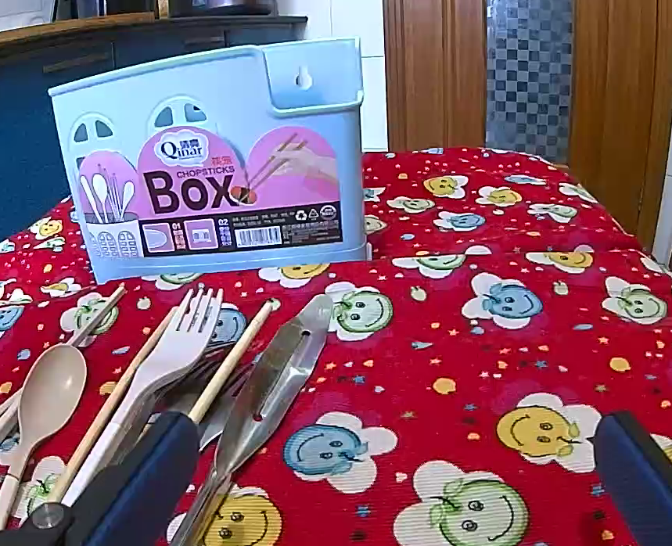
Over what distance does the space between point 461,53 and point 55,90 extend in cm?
125.2

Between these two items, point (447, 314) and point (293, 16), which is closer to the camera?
point (447, 314)

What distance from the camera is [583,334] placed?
192mm

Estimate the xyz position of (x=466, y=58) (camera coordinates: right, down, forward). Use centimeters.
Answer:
(36.3, -62.3, 125.1)

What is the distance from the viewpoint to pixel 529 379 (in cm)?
17.4

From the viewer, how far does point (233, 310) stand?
0.826 ft

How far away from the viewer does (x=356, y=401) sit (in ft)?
0.598

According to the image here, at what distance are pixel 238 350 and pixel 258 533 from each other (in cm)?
8.2

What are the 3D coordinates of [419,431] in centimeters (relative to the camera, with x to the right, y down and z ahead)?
(2.9, 5.6, 16.1)

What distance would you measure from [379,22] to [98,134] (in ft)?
4.224

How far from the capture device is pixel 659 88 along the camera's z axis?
106.8 cm

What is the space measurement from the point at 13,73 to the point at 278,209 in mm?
633

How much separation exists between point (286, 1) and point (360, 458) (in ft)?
5.101

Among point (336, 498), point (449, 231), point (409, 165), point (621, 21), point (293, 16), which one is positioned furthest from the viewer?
point (293, 16)

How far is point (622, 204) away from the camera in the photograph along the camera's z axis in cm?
126.6

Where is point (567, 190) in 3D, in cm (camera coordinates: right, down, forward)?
(19.7, -7.2, 37.4)

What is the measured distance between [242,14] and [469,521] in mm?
1357

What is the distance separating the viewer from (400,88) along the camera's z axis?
1360mm

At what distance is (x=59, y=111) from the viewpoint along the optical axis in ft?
0.816

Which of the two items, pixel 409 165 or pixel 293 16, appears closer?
pixel 409 165

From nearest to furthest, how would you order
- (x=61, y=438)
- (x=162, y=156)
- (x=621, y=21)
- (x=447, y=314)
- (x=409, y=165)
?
(x=61, y=438) < (x=447, y=314) < (x=162, y=156) < (x=409, y=165) < (x=621, y=21)

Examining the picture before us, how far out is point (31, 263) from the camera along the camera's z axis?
35.6 centimetres

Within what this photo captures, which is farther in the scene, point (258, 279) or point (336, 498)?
point (258, 279)
